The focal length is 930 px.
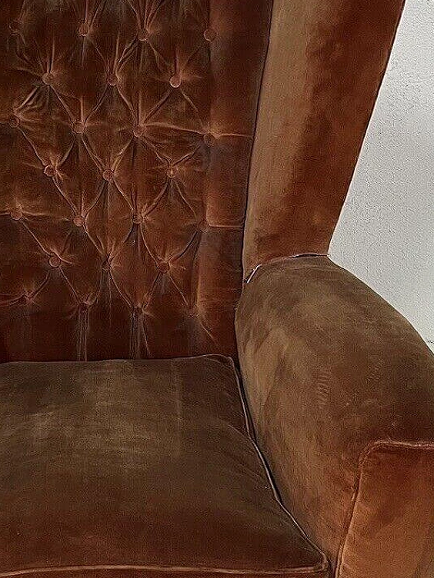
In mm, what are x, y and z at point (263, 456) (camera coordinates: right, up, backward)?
(66, -239, -1310)

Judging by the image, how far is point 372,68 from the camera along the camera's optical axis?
148 cm

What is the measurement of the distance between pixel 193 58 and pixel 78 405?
63cm

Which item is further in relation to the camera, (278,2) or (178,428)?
(278,2)

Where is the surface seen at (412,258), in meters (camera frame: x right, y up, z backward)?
(0.50, 0.07, -2.47)

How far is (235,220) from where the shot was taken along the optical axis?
5.33 ft

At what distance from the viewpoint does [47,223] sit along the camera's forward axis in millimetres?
1593

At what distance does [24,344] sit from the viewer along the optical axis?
5.30 ft

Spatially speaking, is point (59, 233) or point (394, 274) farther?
point (394, 274)

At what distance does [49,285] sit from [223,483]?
588mm

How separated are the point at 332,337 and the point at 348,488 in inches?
9.9

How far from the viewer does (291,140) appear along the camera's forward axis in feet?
4.95

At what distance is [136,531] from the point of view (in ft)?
3.49

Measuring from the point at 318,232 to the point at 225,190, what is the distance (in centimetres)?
18

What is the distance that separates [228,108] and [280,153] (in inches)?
5.5

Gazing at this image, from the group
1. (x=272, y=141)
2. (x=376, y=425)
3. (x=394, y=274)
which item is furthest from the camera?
(x=394, y=274)

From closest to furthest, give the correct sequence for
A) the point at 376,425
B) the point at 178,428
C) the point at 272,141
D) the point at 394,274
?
1. the point at 376,425
2. the point at 178,428
3. the point at 272,141
4. the point at 394,274

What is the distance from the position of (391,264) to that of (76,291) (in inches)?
43.3

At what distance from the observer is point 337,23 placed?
1451 mm

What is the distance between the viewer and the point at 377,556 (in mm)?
1047

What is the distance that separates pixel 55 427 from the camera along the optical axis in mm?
1274

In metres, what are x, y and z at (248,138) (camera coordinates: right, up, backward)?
(0.05, 0.25, -1.61)
